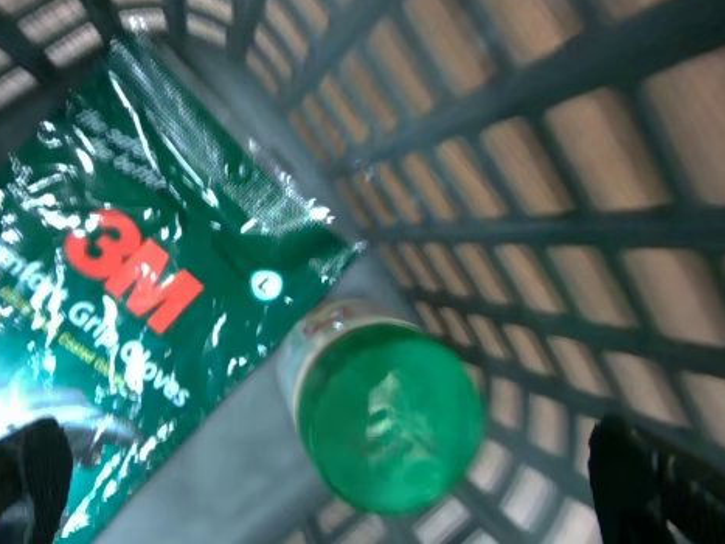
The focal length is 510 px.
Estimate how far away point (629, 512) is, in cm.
8.0
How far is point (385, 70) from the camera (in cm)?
13.7
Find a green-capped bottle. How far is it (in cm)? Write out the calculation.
Location: (378, 383)
Edge pixels: (302, 442), (462, 362)
Apparent size = √((462 − 302)² + (442 − 362)²) = 179 px
Physical size ≈ 6.0 cm
Distance from the camera = focal length × physical size ÷ apparent size = 510 × 6.0 ÷ 179 = 17.1 cm
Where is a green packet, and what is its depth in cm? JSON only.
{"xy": [118, 280], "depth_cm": 22.1}
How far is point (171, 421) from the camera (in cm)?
23.4
